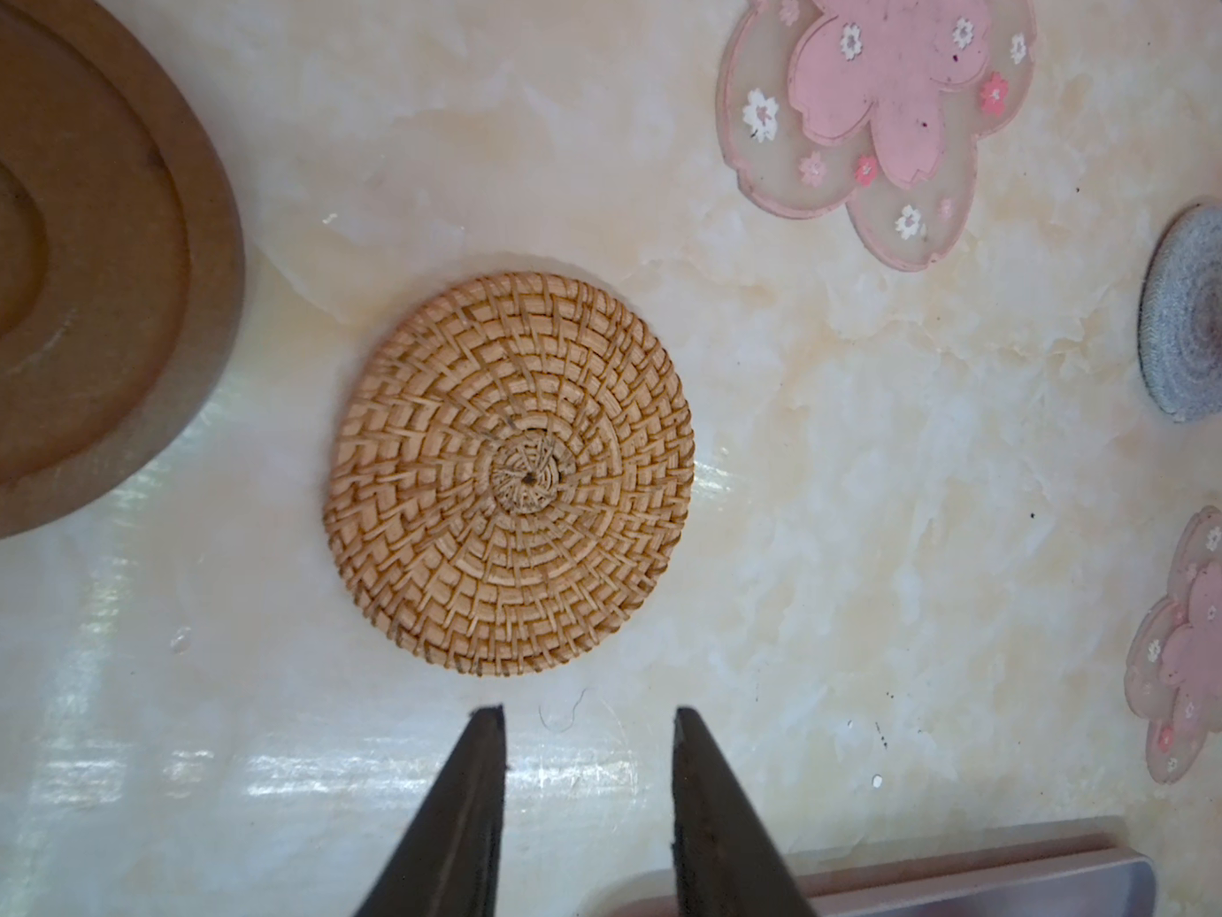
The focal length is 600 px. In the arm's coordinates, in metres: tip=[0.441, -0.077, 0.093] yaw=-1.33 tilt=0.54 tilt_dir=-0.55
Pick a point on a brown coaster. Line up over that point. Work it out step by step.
Brown coaster: pixel (0, 268)
Spot straight below the gripper: (470, 569)
Error right in the picture ~ -0.093 m
Error up in the picture ~ 0.071 m
Picture right, in the arm's axes = (cos(yaw), sin(yaw)) = (cos(-1.33), sin(-1.33)) = (0.238, -0.971)
Picture up, in the arm's axes = (-sin(yaw), cos(yaw)) = (0.971, 0.238)
Move = error right * picture right + error up * picture up = -0.093 * (0.238, -0.971) + 0.071 * (0.971, 0.238) = (0.047, 0.107) m
Target = tip + move = (0.441, -0.077) + (0.047, 0.107) = (0.488, 0.030) m
Length of the move = sqrt(0.047**2 + 0.107**2) = 0.117 m
Lined up to begin with (within 0.02 m)? 0.117 >= 0.02, so no
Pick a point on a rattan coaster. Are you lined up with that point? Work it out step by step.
Rattan coaster: pixel (513, 457)
Spot straight below the gripper: (470, 569)
Error right in the picture ~ 0.013 m
Error up in the picture ~ 0.028 m
Picture right, in the arm's axes = (cos(yaw), sin(yaw)) = (cos(-1.33), sin(-1.33)) = (0.238, -0.971)
Picture up, in the arm's axes = (-sin(yaw), cos(yaw)) = (0.971, 0.238)
Move = error right * picture right + error up * picture up = 0.013 * (0.238, -0.971) + 0.028 * (0.971, 0.238) = (0.030, -0.006) m
Target = tip + move = (0.441, -0.077) + (0.030, -0.006) = (0.471, -0.083) m
Length of the move = sqrt(0.030**2 + (-0.006)**2) = 0.031 m
Lined up (within 0.02 m)? 0.031 >= 0.02, so no
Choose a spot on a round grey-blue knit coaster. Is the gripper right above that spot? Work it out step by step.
Round grey-blue knit coaster: pixel (1203, 280)
Spot straight below the gripper: (470, 569)
Error right in the picture ~ 0.377 m
Error up in the picture ~ 0.085 m
Picture right, in the arm's axes = (cos(yaw), sin(yaw)) = (cos(-1.33), sin(-1.33)) = (0.238, -0.971)
Picture up, in the arm's axes = (-sin(yaw), cos(yaw)) = (0.971, 0.238)
Move = error right * picture right + error up * picture up = 0.377 * (0.238, -0.971) + 0.085 * (0.971, 0.238) = (0.172, -0.346) m
Target = tip + move = (0.441, -0.077) + (0.172, -0.346) = (0.613, -0.423) m
Length of the move = sqrt(0.172**2 + (-0.346)**2) = 0.386 m
Lined up (within 0.02 m)? 0.386 >= 0.02, so no
